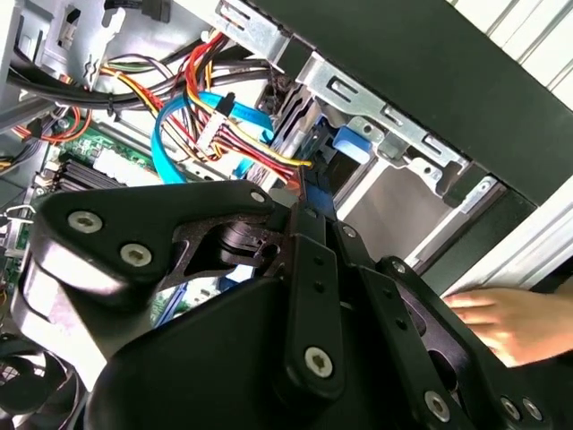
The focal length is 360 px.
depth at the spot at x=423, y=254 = 17.8 cm
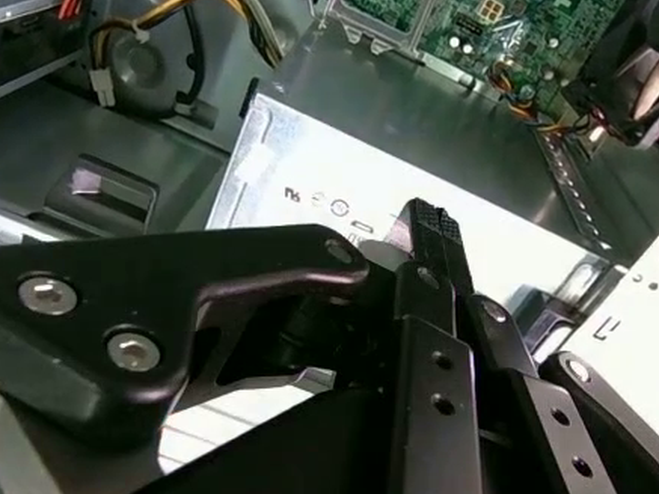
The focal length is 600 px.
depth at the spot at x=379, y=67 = 28.4 cm
